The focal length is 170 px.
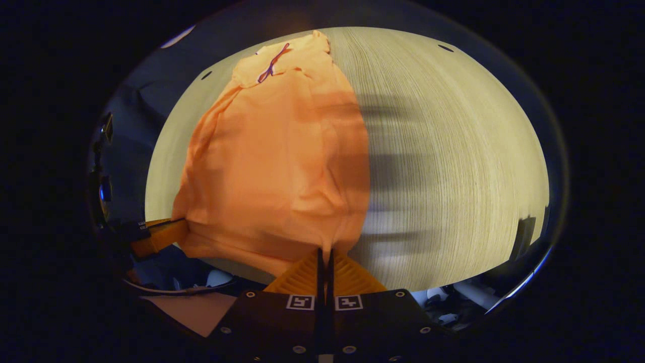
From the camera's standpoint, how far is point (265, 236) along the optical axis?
6.13 inches

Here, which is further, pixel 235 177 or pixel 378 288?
pixel 235 177

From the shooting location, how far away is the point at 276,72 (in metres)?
0.20

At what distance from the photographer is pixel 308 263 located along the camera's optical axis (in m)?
0.12

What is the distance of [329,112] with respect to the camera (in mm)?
165

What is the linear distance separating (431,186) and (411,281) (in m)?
0.11

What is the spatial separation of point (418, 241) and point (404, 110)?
16.2cm

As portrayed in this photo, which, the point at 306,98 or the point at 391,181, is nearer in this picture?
the point at 391,181

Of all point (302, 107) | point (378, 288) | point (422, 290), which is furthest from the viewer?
point (302, 107)

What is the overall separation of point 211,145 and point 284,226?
180 mm

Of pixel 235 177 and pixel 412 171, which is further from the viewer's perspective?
pixel 235 177

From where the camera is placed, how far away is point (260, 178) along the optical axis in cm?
17.0

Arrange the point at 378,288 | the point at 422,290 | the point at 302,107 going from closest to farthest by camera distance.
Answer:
the point at 378,288
the point at 422,290
the point at 302,107

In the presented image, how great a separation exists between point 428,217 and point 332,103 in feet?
0.57

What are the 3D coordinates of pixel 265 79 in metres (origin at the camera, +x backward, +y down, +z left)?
(-0.201, -0.199, 0.096)

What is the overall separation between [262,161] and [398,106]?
0.18 meters

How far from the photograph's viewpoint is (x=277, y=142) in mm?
173

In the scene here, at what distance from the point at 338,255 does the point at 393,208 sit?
2.72 inches

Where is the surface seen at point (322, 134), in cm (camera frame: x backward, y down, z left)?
(-16.1, -6.1, 0.1)

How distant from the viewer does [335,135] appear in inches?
6.16

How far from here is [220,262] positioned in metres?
0.17

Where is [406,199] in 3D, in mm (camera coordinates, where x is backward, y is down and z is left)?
(-137, 15, -78)

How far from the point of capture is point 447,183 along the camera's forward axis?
13.0 centimetres
